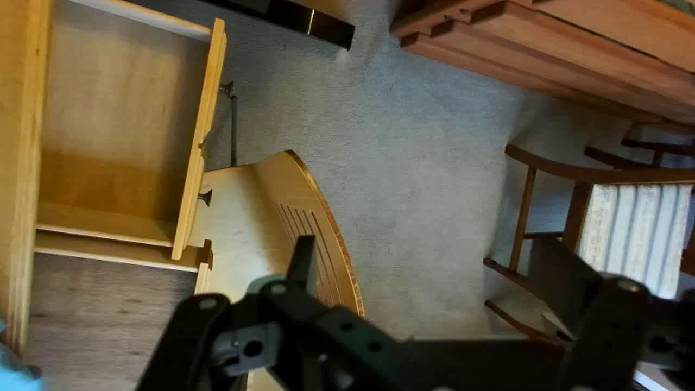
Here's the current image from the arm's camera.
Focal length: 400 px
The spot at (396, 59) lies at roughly 1.3 meters from the camera.
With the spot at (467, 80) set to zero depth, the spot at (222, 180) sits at -0.5 meters.
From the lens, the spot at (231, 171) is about 0.8 meters away.
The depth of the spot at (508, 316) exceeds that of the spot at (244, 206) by 0.7 meters.
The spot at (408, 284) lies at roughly 1.5 meters from the camera.
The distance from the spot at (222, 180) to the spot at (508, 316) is 1.3 meters.
